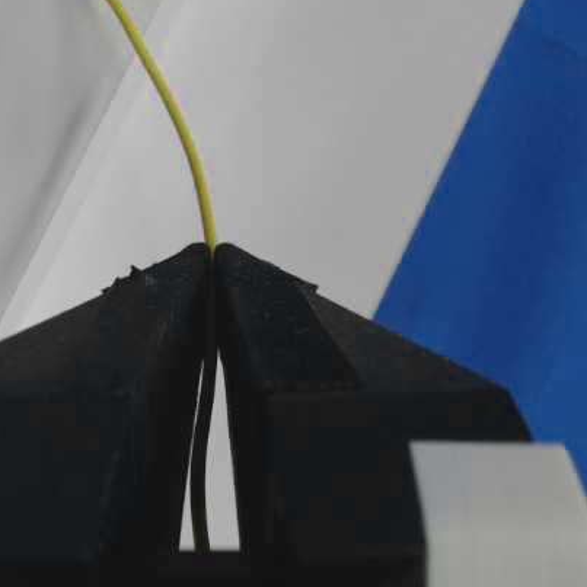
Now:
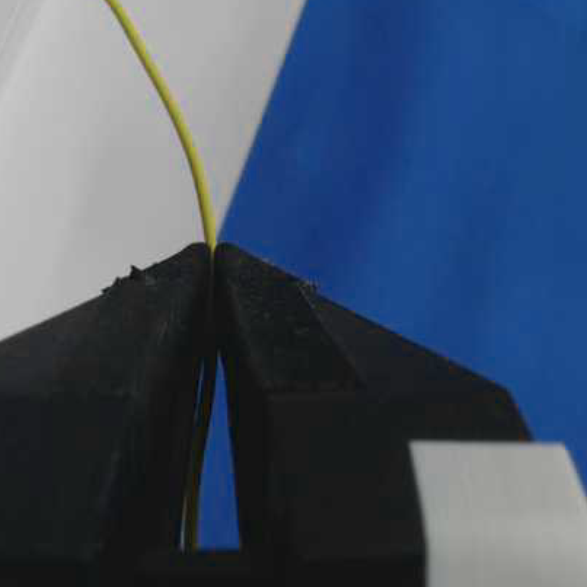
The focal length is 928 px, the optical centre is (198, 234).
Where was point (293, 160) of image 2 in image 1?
hidden
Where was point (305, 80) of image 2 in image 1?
[442, 255]
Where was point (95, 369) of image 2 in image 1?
on the gripper
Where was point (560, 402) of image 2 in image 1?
out of view
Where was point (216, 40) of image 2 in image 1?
[331, 206]
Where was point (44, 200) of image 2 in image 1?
hidden
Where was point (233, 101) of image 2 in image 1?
[345, 288]
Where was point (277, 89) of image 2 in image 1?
[404, 268]
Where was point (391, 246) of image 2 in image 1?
hidden
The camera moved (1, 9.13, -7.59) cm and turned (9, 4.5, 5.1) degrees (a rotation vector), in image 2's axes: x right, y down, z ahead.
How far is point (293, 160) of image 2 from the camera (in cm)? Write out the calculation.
In image 1: hidden, so can't triangulate
Estimated depth ≈ 31.4 cm
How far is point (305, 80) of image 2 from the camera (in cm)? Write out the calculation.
In image 1: (442, 255)
Lens distortion: small
With the camera's turn undone = (442, 255) rotated by (-9, -4.5, -5.1) degrees = (376, 382)
Shift in y = 382 − 80 = 302 px
Pixels from centre = 382 − 234 = 148 px
Depth = (focal length × move down − pixels from centre × move ahead) ÷ shift = (928 × 9.13 − 148 × (-7.59)) ÷ 302 = (8472.64 − (-1123.32)) ÷ 302 = 9595.96 ÷ 302 = 31.8 cm
